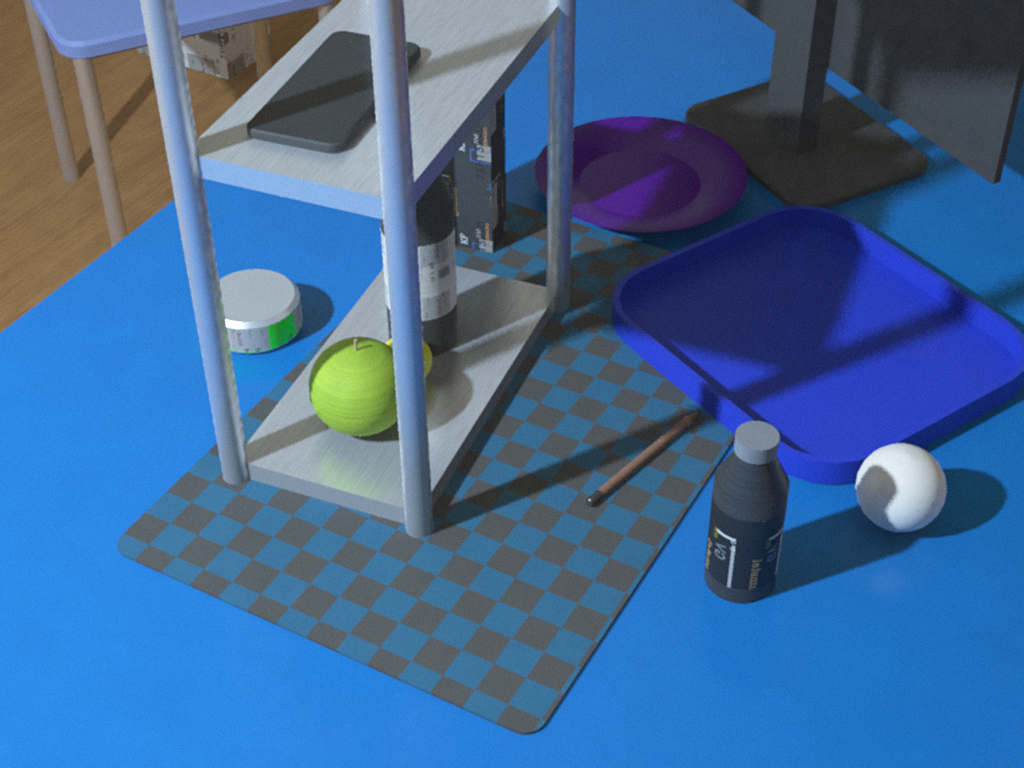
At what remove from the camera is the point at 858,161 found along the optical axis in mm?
1579

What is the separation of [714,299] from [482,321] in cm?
21.4

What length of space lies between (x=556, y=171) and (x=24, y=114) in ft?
6.49

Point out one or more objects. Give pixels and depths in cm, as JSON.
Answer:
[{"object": "phone", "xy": [324, 97], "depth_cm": 109.4}, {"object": "plate", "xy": [649, 174], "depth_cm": 157.0}]

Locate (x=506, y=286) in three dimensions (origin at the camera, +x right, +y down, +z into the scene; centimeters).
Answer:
(-0.5, -8.7, 140.8)

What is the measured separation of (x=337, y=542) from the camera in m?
1.19

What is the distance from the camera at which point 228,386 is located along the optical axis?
1.18 metres

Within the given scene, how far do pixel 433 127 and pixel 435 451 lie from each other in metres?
0.28

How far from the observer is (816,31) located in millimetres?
1502

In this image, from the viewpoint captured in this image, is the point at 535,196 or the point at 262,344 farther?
the point at 535,196

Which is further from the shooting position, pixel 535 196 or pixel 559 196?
pixel 535 196

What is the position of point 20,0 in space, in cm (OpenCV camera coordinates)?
(-105.1, -82.0, 336.3)

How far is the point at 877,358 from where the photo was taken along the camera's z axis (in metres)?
1.35

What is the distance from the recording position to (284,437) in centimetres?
125.7

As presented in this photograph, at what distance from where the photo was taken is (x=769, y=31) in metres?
1.81

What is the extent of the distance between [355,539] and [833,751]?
1.265 ft

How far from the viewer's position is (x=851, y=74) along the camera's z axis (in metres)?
1.51
